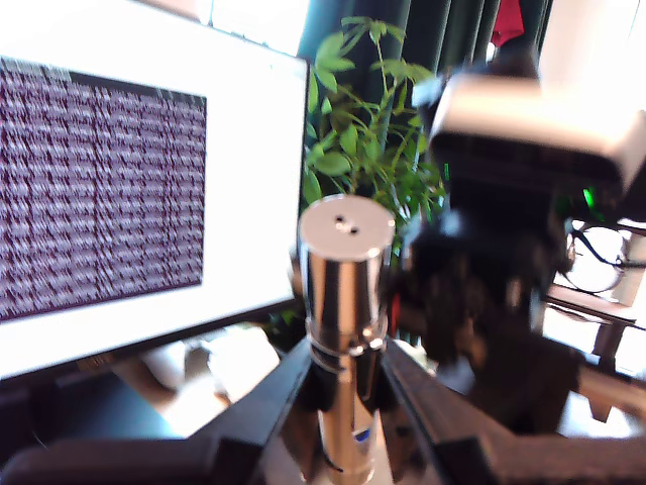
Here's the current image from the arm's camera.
the spot at pixel (585, 39) rearward offset from the spot at pixel (268, 146): 196.7 centimetres
measured distance the spot at pixel (410, 462) to the spot at pixel (268, 146): 49.4 centimetres
farther from lens, the spot at pixel (351, 134) or the spot at pixel (372, 236): the spot at pixel (351, 134)
depth at the spot at pixel (410, 462): 9.1 centimetres
depth to the spot at pixel (200, 142): 47.2 centimetres
measured distance the spot at pixel (200, 142) to the spot at pixel (585, 39): 275.0 centimetres
the spot at pixel (178, 82) depth: 44.0 centimetres
